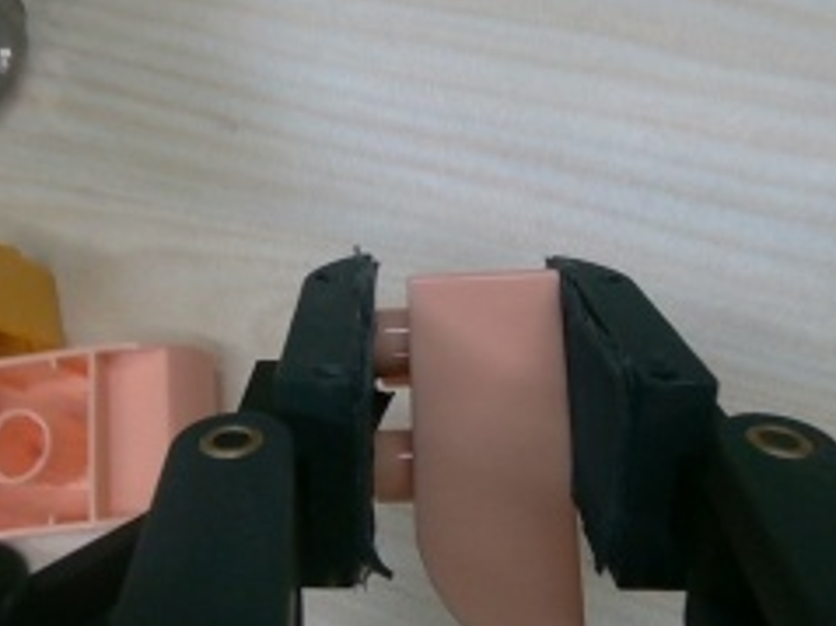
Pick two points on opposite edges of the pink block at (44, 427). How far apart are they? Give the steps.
Real size ≈ 3.1 cm
Endpoints: (36, 354), (57, 531)
Size in pixels = √((57 - 36)² + (531 - 354)²) = 178 px
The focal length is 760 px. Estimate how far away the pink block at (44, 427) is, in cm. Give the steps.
Distance = focal length × real size / size in pixels = 760 × 3.1 / 178 = 13.2 cm
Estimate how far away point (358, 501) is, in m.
0.078
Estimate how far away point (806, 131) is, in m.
0.161
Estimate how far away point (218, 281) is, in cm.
16.4
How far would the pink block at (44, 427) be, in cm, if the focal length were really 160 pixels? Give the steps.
Distance = focal length × real size / size in pixels = 160 × 3.1 / 178 = 2.8 cm
